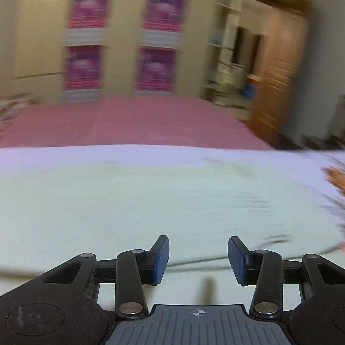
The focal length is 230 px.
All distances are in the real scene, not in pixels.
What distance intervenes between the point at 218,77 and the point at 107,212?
2992mm

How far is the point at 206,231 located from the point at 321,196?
234mm

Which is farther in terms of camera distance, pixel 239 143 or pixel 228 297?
pixel 239 143

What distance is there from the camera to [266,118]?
301.7 centimetres

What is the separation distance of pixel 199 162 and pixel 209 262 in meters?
0.195

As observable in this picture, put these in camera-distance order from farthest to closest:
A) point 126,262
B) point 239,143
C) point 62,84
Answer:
point 62,84 > point 239,143 > point 126,262

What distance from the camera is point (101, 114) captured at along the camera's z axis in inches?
55.53

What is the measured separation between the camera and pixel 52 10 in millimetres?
1613

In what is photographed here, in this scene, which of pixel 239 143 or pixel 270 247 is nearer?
pixel 270 247

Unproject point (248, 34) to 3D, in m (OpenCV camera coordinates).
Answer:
(1.587, -3.092, 4.342)

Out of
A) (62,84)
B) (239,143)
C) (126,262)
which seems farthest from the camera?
(62,84)

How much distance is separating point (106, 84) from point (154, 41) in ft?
2.093

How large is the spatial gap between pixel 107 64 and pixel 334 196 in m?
2.270

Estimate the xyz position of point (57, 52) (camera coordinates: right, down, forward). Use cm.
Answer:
(-114.4, -117.3, 186.6)

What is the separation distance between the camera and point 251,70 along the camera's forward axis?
4.572 metres

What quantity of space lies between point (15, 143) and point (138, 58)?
5.075 feet

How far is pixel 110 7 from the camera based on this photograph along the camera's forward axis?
69.77 inches

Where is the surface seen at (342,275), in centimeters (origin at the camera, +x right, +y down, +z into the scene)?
(6.5, 3.9, 6.6)

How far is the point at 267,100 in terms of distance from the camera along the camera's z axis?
300.0cm

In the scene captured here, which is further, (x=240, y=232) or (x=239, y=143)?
(x=239, y=143)

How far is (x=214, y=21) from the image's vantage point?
211.2 centimetres

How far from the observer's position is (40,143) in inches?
41.28

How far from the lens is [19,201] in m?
0.238
